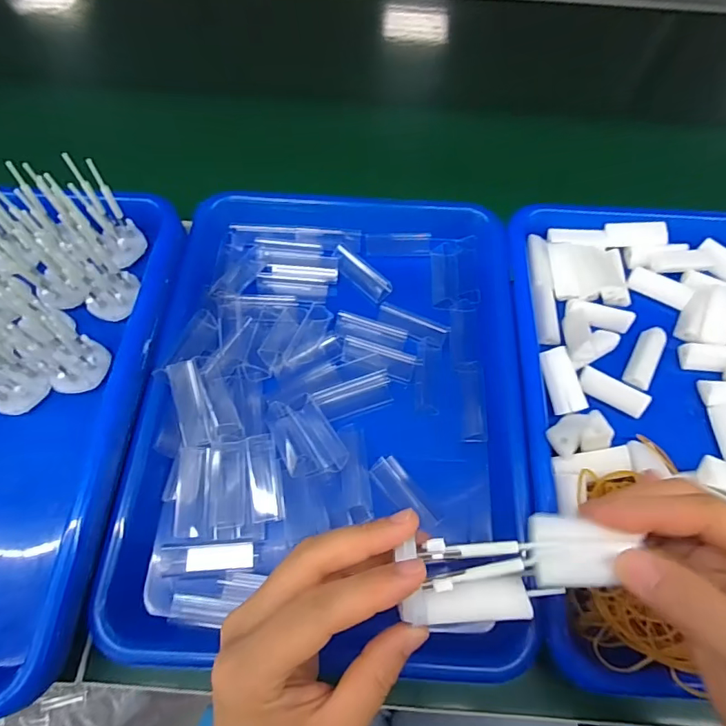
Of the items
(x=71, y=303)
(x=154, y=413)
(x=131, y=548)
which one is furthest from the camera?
(x=71, y=303)

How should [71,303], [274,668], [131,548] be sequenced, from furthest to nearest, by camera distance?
1. [71,303]
2. [131,548]
3. [274,668]

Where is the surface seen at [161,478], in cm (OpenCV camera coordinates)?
(-13.0, 7.5, 30.6)

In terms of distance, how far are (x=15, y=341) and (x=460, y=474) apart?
30.1 centimetres

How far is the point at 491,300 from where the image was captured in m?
0.35

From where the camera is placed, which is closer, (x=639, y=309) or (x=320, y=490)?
(x=320, y=490)

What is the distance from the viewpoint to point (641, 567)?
0.18 metres

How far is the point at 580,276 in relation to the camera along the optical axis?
362 millimetres

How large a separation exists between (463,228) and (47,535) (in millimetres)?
358

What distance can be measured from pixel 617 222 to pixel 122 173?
1.557 ft

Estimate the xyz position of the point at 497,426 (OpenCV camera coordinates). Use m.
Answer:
(0.090, 0.043, 0.316)

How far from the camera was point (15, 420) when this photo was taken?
1.023 feet

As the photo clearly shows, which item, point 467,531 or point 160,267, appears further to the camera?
point 160,267

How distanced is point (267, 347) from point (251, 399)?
3.9 centimetres

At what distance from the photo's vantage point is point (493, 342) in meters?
0.34

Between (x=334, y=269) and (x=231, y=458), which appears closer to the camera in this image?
(x=231, y=458)

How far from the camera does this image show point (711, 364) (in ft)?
1.10

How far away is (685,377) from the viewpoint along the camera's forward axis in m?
0.34

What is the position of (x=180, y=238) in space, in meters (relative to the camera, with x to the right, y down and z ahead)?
(-0.139, -0.094, 0.362)

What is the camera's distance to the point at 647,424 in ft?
1.05

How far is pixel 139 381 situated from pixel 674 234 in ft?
1.36

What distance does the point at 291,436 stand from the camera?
311 millimetres

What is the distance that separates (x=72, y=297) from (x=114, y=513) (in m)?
0.16
